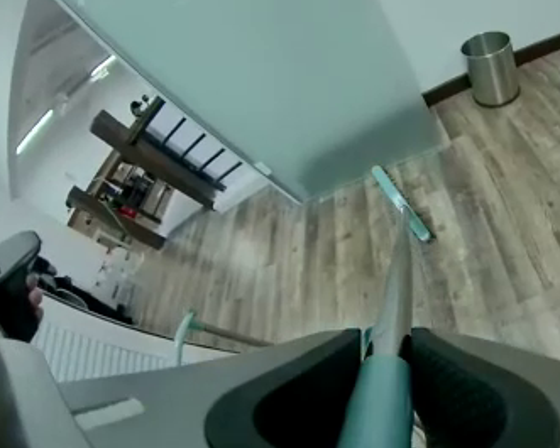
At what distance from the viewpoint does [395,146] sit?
103.4cm

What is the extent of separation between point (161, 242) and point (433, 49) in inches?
135.42

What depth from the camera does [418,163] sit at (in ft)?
3.371

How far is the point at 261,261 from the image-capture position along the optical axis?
5.233 ft

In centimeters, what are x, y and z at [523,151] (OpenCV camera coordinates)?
(90.2, -28.4, 64.6)

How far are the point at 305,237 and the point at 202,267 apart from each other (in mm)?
1128

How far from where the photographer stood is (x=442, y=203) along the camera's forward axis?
2.799 ft

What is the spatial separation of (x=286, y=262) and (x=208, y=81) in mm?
928

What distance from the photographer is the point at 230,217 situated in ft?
7.192

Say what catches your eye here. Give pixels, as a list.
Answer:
- broom [395,313]

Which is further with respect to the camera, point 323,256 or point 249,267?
point 249,267

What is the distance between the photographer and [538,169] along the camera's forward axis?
0.578 metres

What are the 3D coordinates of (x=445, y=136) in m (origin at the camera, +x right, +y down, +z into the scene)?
(0.743, -0.421, 0.968)

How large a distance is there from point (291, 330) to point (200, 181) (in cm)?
156.1

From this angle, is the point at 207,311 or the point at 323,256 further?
the point at 207,311

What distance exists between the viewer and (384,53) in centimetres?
71.8

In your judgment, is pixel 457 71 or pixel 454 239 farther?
pixel 457 71

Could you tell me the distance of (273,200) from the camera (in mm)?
1816
